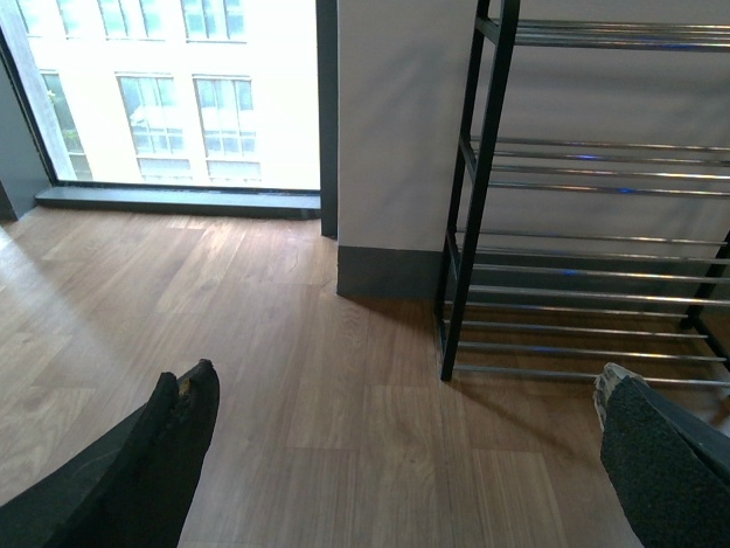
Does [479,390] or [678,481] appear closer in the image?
[678,481]

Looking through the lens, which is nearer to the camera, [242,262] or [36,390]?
[36,390]

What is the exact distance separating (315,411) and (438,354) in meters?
0.240

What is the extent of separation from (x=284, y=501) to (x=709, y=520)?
1.945ft

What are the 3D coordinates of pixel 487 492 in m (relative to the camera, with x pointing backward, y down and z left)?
(-0.600, 0.284, -0.159)

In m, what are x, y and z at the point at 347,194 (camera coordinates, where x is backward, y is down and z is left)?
(-0.850, -0.144, 0.032)

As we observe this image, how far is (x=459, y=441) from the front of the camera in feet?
2.179

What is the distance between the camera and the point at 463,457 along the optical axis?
643mm

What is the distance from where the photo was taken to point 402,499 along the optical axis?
591mm

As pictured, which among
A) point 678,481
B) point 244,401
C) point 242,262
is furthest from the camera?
point 242,262

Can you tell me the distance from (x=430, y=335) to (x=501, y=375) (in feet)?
0.474

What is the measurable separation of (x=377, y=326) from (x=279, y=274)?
28.8 cm

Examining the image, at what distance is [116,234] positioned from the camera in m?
1.209

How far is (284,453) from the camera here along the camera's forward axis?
640 mm

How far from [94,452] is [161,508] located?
16 millimetres

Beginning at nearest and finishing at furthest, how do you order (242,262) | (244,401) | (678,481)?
1. (678,481)
2. (244,401)
3. (242,262)

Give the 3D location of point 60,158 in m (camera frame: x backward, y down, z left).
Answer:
(-1.383, -0.347, 0.914)

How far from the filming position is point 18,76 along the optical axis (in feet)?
4.065

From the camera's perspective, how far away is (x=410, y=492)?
1.968 ft

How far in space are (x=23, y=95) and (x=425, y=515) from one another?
1459 mm

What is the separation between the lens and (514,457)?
645mm

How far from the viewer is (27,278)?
3.315 ft
